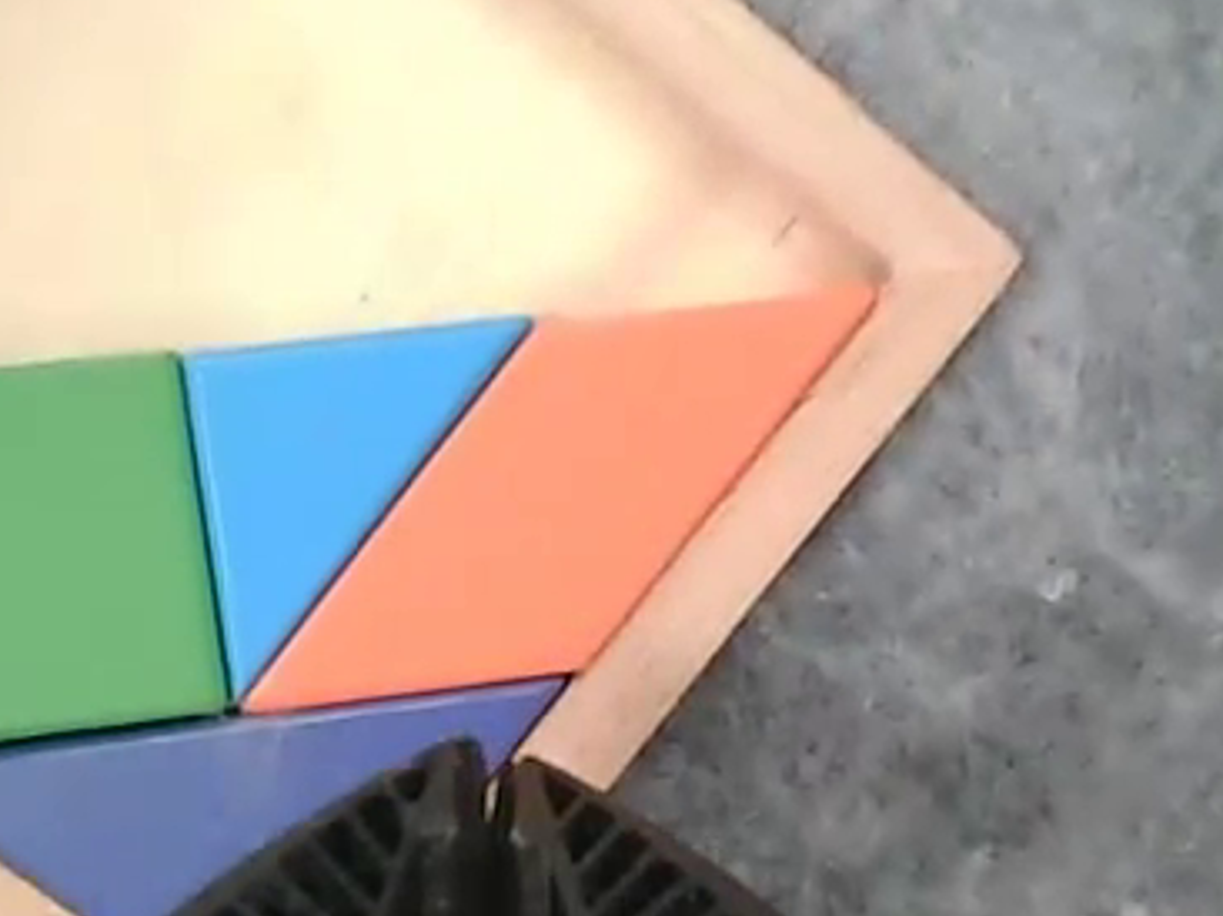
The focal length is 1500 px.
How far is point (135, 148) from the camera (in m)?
0.153
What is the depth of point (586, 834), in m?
0.123
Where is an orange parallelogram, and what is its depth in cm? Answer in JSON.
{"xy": [556, 506], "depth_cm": 15.3}
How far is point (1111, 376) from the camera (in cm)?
16.7
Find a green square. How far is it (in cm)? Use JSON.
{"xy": [8, 556], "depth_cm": 15.0}
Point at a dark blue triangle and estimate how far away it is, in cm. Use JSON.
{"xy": [208, 807], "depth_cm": 15.3}
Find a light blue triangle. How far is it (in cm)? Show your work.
Pixel: (322, 473)
Opposite edges: (187, 357), (386, 510)
Size in pixels = √((386 − 187)² + (510 − 357)²) = 251 px
True size ≈ 2.5 cm
Depth = focal length × true size / size in pixels = 1500 × 2.5 / 251 = 14.9 cm
